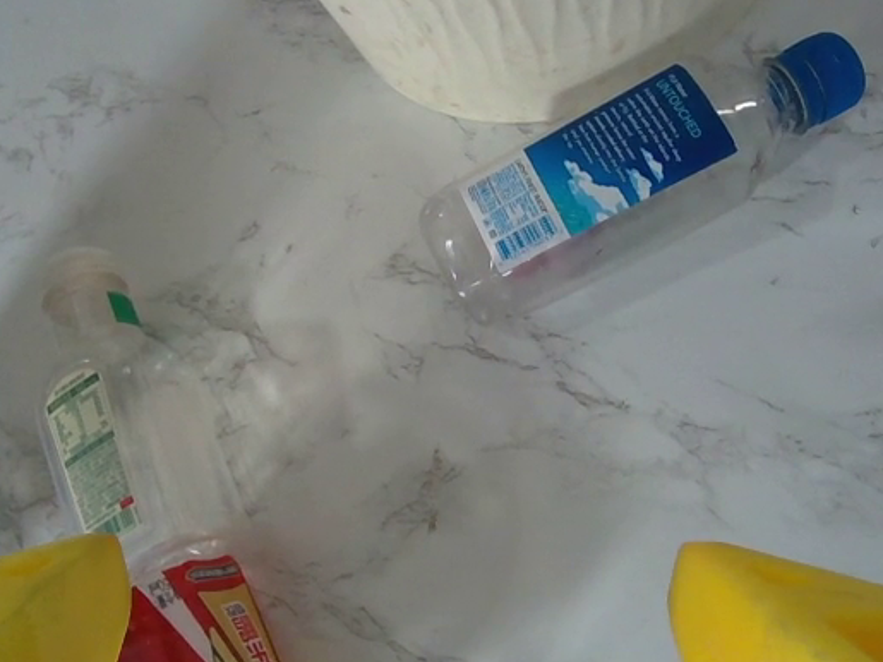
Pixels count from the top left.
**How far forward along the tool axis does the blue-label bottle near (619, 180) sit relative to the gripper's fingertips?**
Around 163 mm forward.

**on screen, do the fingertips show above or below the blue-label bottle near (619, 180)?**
The fingertips appear below the blue-label bottle near (619, 180) in the camera image.

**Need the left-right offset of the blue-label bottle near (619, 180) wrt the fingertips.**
Probably 76 mm to the right.

